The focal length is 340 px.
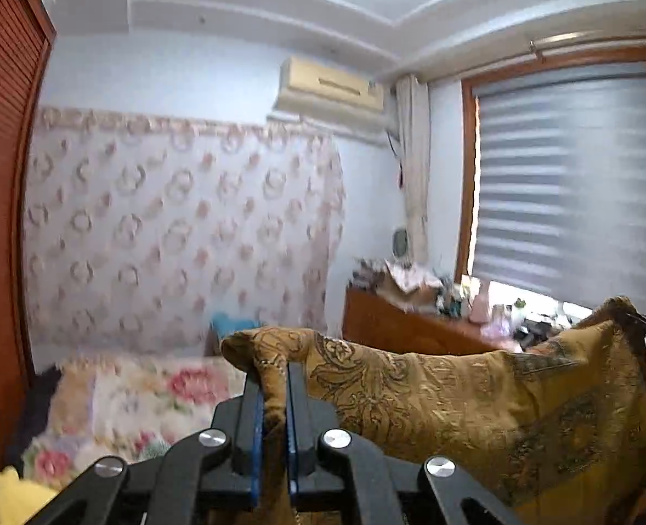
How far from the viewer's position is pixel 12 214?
2.503ft

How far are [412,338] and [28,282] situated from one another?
2432 millimetres

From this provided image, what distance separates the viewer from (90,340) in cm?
173.9

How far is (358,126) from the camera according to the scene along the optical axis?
2457mm

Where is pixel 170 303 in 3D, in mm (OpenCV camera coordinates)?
(-971, 256, 1996)

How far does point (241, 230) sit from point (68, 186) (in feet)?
3.844

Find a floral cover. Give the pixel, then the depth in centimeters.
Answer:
(136,402), 101.6 centimeters

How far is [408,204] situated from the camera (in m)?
2.458

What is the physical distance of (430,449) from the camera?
0.367 feet

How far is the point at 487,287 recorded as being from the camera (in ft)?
6.031

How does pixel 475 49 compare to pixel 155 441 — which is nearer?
pixel 155 441

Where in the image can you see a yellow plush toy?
(4,503)

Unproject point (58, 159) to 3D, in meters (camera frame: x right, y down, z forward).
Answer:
(-1.560, -0.663, 1.505)

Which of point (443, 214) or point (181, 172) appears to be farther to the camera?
point (443, 214)

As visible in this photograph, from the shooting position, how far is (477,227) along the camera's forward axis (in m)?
2.140

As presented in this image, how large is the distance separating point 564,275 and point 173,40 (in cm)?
282.9

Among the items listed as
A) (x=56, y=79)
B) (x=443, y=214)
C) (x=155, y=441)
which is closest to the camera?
(x=155, y=441)

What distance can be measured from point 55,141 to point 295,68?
1626mm

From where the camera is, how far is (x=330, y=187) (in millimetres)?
2429
